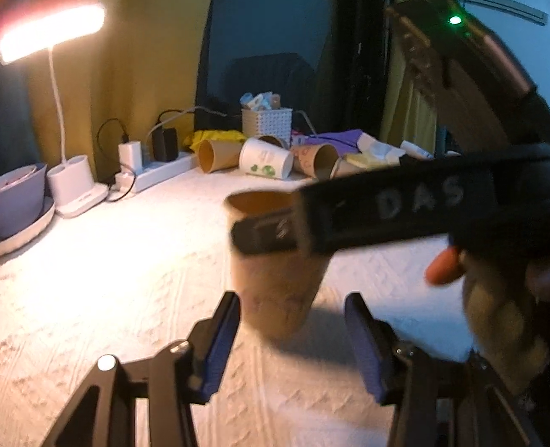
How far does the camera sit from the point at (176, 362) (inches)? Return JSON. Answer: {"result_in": 2.7}
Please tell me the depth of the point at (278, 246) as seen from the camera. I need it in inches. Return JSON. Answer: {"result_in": 4.0}
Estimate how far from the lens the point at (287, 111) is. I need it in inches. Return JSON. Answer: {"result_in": 22.9}
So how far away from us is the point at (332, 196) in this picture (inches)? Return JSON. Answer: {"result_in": 2.4}
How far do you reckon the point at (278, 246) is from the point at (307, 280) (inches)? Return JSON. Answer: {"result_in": 1.8}
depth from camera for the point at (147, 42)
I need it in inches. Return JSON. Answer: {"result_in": 14.2}
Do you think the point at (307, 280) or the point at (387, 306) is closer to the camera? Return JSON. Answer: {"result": "point at (307, 280)"}
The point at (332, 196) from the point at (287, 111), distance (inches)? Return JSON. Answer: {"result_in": 23.0}
